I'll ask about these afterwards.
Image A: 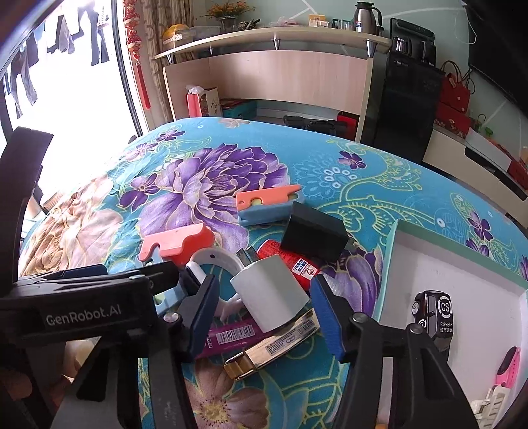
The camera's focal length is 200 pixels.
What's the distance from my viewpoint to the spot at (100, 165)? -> Roughly 32.0 centimetres.
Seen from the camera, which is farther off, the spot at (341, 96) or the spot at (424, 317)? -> The spot at (341, 96).
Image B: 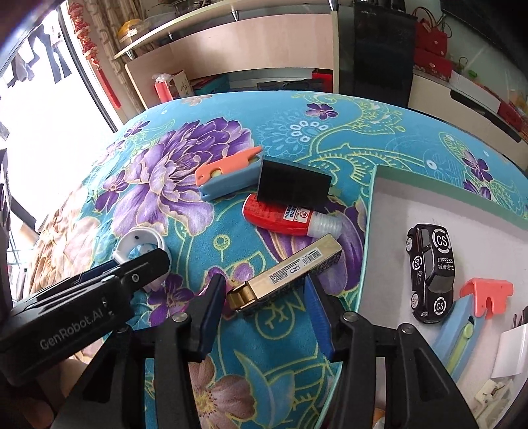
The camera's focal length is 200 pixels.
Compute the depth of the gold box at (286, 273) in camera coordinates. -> Approximately 12.3 centimetres.
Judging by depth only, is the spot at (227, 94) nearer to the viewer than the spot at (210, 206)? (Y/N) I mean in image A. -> N.
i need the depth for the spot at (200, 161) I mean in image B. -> Somewhere near 22.3 centimetres.
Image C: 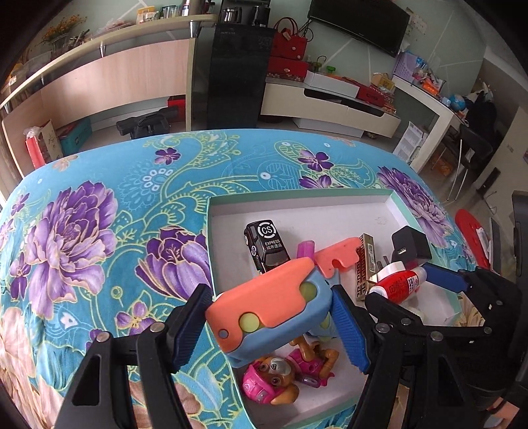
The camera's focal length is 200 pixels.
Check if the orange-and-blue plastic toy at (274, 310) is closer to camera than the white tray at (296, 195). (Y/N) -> Y.
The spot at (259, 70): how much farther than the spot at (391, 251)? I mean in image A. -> 99.5 centimetres.
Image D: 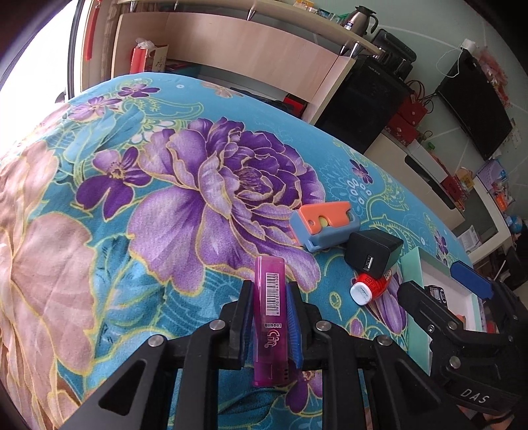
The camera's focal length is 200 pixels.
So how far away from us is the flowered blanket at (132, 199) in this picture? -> Maybe 12.5 centimetres.
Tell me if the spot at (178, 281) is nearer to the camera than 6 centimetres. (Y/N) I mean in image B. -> N.
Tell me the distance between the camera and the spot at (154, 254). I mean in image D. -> Depth: 11.3 centimetres.
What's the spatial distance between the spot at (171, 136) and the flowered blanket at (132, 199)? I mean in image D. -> approx 8.8 centimetres
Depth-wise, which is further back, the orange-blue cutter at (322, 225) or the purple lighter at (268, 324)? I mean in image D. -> It's the orange-blue cutter.
